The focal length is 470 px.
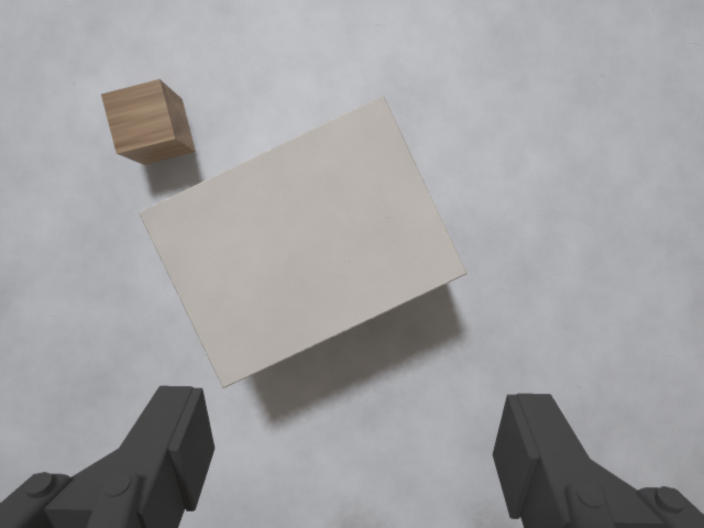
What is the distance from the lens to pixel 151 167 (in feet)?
1.084

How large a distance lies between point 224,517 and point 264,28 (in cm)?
34.6

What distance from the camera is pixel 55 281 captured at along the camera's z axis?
0.333 meters

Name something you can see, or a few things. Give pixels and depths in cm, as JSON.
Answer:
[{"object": "box", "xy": [303, 242], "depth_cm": 25.8}, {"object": "block", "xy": [147, 122], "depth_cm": 29.2}]

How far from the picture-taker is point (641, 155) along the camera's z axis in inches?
12.89

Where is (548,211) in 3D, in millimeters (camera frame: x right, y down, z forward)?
(137, -36, 329)

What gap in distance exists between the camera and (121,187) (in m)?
0.331

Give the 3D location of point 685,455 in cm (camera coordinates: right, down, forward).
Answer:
(23.5, 13.5, 33.2)

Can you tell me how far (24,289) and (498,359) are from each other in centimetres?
33.8

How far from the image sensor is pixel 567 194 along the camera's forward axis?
328 mm

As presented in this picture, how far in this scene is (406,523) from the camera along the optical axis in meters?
0.335

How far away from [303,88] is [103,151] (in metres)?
0.146

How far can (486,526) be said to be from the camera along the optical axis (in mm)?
334

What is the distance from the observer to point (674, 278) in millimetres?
329

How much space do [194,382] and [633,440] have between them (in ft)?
1.025
